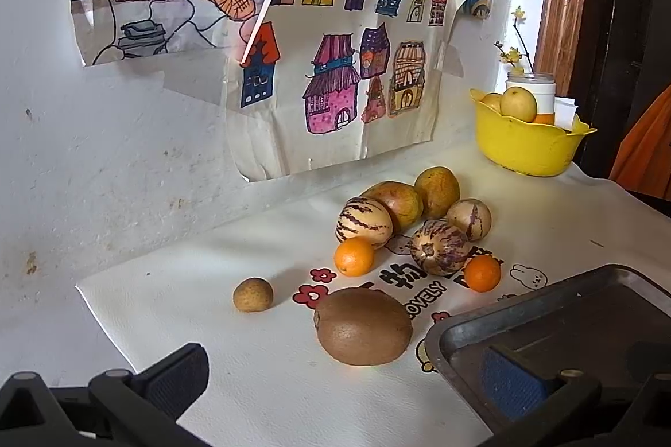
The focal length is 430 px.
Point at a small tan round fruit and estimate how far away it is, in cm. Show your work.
Location: (252, 296)
Edges: (233, 295), (273, 295)
Span in the image = 273 − 233 = 40 px
Real span ≈ 3.0 cm
Distance from the camera = focal length × real span / span in the image = 430 × 3.0 / 40 = 32.2 cm
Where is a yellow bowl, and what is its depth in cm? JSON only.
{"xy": [527, 148], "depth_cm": 58.9}
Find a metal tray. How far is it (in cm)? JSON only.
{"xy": [581, 322], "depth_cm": 34.4}
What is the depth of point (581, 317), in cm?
34.9
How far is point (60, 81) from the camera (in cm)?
24.5
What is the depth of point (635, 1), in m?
0.675
